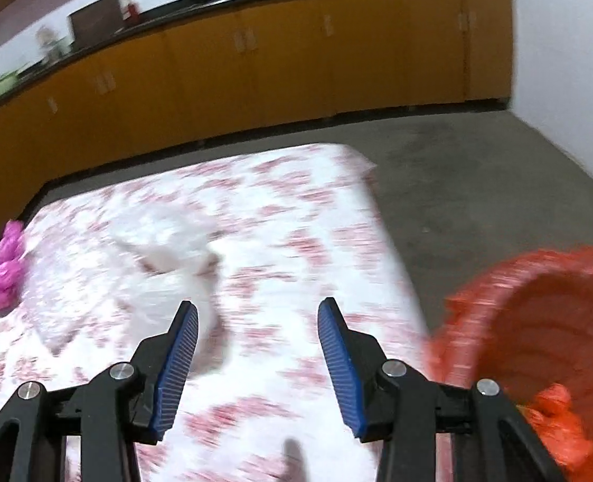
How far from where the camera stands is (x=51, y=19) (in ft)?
4.52

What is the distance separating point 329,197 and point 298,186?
0.151 feet

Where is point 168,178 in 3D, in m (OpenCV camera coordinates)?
(-0.186, -0.091, 0.446)

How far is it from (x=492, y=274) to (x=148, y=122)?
1743 millimetres

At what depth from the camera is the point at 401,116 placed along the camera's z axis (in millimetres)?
1688

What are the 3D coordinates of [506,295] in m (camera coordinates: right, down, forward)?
(0.175, 0.047, 0.227)

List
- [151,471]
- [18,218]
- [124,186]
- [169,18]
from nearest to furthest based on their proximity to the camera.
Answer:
[151,471] < [124,186] < [169,18] < [18,218]

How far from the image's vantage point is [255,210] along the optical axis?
0.36 m

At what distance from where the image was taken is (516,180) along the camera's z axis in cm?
113.6

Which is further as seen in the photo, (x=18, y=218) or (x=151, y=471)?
(x=18, y=218)

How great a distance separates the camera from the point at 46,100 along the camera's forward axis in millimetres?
1323

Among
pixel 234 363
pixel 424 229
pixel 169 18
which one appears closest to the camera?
pixel 234 363

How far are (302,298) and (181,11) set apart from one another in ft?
5.08

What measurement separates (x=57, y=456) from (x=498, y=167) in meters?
1.56

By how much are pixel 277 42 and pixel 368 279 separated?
1455 mm

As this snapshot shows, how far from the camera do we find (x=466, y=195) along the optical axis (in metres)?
1.12

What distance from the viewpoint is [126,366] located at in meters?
0.07

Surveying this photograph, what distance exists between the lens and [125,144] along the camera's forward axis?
1.60m

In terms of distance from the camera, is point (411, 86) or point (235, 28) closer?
point (235, 28)

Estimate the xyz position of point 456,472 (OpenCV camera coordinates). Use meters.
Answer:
(0.040, 0.055, 0.056)

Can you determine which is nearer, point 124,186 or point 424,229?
point 124,186

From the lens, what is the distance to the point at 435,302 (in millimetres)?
824

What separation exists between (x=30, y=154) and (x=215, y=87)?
1.31 metres
